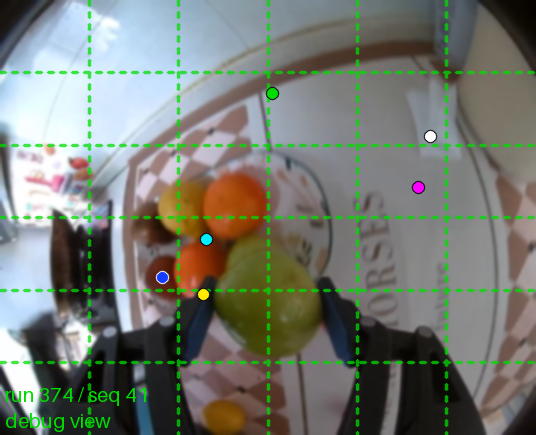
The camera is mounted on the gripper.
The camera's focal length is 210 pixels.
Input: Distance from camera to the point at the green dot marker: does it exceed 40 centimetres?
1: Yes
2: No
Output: 2
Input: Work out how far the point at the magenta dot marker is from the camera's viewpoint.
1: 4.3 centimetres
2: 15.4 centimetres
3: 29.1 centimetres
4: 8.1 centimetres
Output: 2
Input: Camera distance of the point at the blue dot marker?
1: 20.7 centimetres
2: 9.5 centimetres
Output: 1
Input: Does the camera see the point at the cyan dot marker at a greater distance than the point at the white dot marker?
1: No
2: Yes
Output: 2
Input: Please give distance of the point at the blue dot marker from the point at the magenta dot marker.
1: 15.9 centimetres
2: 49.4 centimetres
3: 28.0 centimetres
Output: 3
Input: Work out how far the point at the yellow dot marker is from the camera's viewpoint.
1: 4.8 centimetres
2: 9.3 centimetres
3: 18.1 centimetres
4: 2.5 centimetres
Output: 2
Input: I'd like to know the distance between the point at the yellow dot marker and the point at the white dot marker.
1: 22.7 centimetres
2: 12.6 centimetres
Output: 1
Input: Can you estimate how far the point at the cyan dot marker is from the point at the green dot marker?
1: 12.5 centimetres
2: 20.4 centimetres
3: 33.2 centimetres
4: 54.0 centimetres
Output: 2
